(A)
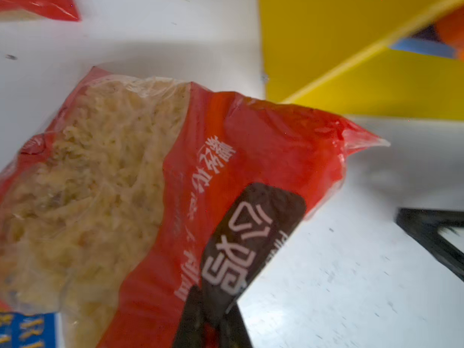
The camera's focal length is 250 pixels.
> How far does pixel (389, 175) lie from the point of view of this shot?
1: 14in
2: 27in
1
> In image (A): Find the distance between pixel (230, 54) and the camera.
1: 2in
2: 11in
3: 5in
2
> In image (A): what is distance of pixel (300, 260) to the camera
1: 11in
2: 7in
1
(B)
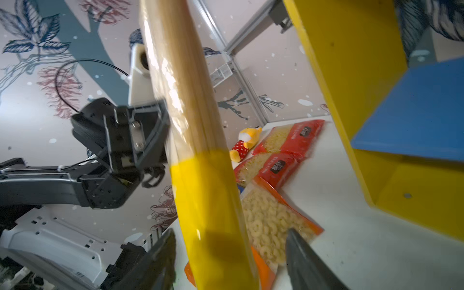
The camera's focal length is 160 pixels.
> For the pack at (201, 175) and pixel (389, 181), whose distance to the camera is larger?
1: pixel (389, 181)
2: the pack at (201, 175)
1
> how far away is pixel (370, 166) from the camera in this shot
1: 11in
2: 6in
1
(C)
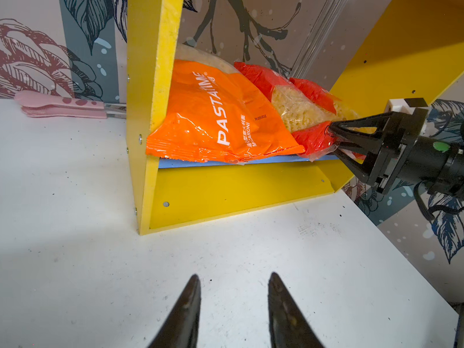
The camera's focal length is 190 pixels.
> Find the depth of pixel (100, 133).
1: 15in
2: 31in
1
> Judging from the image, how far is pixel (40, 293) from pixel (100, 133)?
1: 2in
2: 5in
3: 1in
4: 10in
4
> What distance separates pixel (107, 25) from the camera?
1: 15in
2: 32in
1
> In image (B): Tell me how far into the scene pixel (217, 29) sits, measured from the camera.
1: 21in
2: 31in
2
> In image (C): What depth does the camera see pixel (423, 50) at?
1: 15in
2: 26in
1
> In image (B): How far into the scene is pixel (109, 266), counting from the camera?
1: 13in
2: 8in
1
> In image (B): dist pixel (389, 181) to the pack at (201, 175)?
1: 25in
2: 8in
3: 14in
3
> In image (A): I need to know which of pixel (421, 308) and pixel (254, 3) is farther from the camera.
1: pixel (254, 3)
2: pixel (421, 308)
2
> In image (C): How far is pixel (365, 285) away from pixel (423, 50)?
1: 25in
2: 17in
2
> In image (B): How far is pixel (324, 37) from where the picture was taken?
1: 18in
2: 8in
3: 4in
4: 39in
2
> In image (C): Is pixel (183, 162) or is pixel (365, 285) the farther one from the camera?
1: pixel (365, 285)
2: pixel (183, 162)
1
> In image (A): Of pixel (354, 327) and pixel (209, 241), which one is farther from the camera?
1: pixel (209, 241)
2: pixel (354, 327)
2
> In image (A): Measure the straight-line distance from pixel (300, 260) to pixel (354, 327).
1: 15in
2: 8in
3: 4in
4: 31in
3
